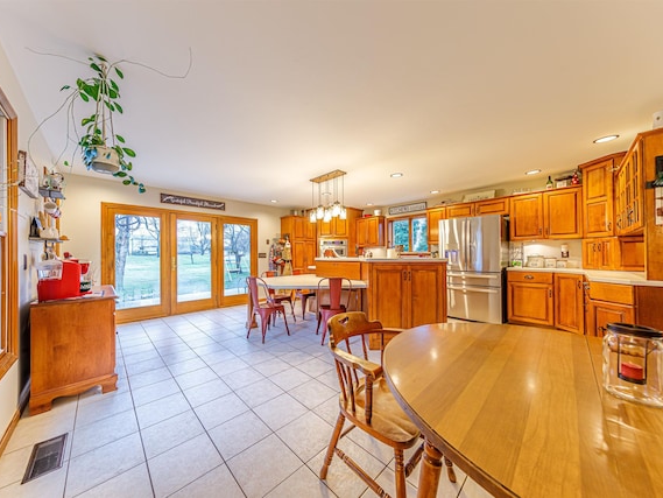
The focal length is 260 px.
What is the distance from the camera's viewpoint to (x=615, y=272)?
3.36m

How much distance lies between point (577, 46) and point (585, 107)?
0.94 metres

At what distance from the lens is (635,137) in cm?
266

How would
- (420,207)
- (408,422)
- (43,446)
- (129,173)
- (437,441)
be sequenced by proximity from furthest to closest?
(420,207) → (129,173) → (43,446) → (408,422) → (437,441)

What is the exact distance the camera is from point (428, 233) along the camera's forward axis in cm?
523

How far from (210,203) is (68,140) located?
253cm

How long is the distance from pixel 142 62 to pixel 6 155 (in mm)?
1073

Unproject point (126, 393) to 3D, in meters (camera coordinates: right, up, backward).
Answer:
(-1.79, -1.25, -2.11)

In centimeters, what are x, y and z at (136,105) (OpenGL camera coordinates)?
(-160, 117, -200)

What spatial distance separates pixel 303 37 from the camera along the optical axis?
145 cm

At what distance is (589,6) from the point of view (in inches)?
52.8

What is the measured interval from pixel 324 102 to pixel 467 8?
1.03 meters

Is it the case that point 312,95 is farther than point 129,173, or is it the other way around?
point 129,173

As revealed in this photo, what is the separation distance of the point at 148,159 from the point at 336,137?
95.6 inches

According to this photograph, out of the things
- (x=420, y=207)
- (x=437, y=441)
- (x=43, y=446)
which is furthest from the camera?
(x=420, y=207)

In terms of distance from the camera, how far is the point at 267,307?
3.58 metres

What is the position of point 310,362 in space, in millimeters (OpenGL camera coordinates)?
(-248, -1245, -2806)

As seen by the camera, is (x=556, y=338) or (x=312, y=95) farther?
(x=312, y=95)

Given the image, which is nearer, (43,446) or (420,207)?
(43,446)

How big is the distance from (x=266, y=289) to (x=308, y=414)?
1.92 m

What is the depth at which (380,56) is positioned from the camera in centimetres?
160

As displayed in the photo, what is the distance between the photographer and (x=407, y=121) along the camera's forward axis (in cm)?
239

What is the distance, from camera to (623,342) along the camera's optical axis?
0.94 metres
